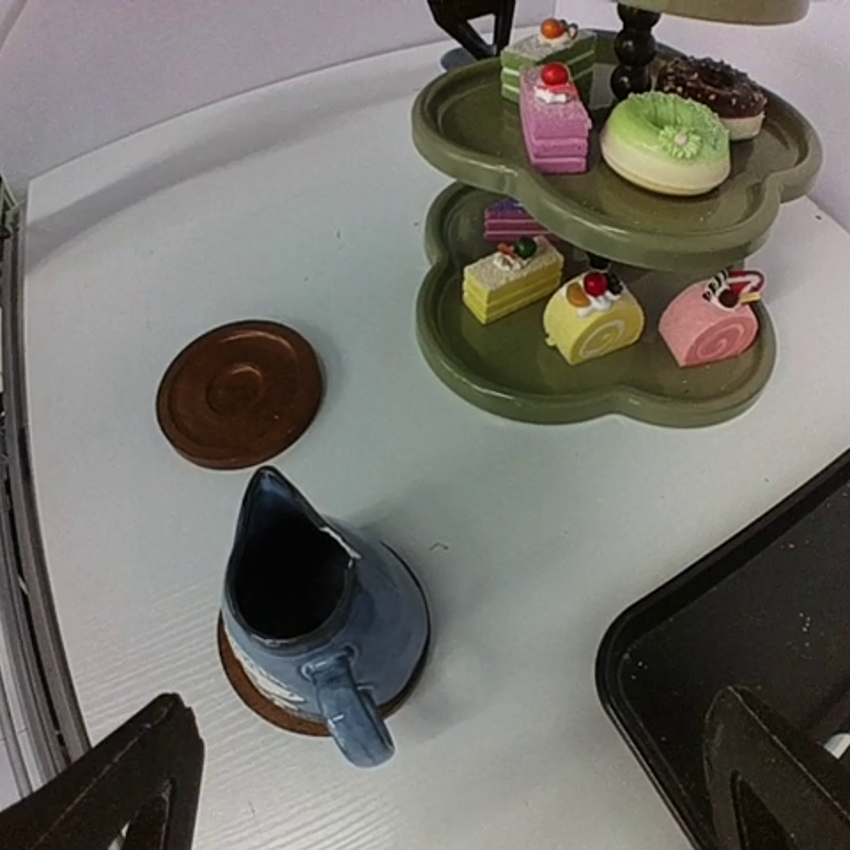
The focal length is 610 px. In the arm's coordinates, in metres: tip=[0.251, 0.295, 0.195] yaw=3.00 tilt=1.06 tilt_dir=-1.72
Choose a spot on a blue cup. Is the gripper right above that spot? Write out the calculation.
Blue cup: at (319, 613)
Where the gripper would land: (449, 771)
Offset right in the picture ≈ -0.050 m
Offset up in the picture ≈ 0.058 m
Picture right, in the arm's axes = (cos(yaw), sin(yaw)) = (cos(3.00), sin(3.00)) = (-0.990, 0.141)
Picture up, in the arm's axes = (-sin(yaw), cos(yaw)) = (-0.141, -0.990)
Move = offset right · picture right + offset up · picture up = -0.050 · (-0.990, 0.141) + 0.058 · (-0.141, -0.990) = (0.041, -0.064) m
Target = tip + move = (0.251, 0.295) + (0.041, -0.064) = (0.292, 0.231) m
Distance to move = √(0.041² + (-0.064)²) = 0.076 m
Lined up (within 0.02 m)? 0.076 ≥ 0.02, so no
